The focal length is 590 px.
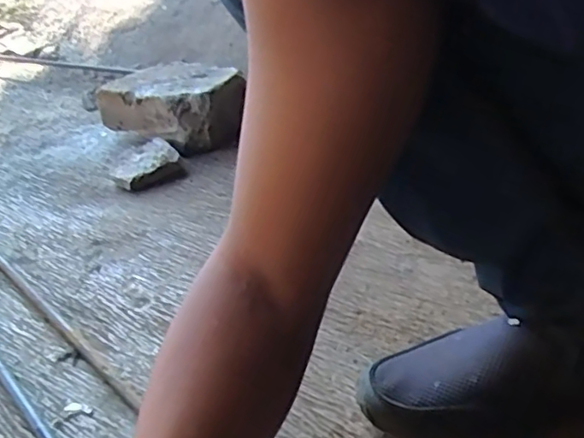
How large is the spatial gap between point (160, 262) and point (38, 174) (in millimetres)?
387

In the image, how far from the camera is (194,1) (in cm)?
166.4

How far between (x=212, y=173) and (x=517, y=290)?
1.936 feet

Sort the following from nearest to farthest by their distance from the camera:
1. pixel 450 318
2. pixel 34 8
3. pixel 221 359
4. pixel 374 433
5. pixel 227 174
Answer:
pixel 221 359 → pixel 374 433 → pixel 450 318 → pixel 227 174 → pixel 34 8

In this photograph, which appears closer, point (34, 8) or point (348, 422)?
point (348, 422)

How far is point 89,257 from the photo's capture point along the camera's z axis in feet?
2.382

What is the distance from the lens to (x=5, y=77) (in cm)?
151.6

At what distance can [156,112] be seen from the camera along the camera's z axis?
0.956 meters

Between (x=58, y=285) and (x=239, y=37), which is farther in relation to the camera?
(x=239, y=37)

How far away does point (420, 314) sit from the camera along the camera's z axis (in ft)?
1.928

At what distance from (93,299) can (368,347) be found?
311 mm

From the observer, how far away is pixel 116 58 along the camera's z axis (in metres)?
1.463

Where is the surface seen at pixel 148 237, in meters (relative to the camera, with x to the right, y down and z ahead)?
(-0.186, 0.024, 0.762)

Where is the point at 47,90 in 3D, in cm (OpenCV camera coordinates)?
(-57.6, -30.3, 137.6)

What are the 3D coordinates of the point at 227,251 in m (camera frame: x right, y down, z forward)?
(-0.039, 0.020, 0.352)

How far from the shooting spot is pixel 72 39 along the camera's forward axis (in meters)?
1.647

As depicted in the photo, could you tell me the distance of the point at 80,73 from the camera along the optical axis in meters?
1.433

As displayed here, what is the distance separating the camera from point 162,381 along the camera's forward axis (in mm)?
329

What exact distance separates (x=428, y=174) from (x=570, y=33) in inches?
6.95

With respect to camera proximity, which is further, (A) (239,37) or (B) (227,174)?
(A) (239,37)

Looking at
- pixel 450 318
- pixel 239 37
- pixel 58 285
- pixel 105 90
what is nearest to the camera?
pixel 450 318

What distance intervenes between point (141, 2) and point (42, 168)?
0.941 metres

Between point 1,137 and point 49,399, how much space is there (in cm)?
76.8
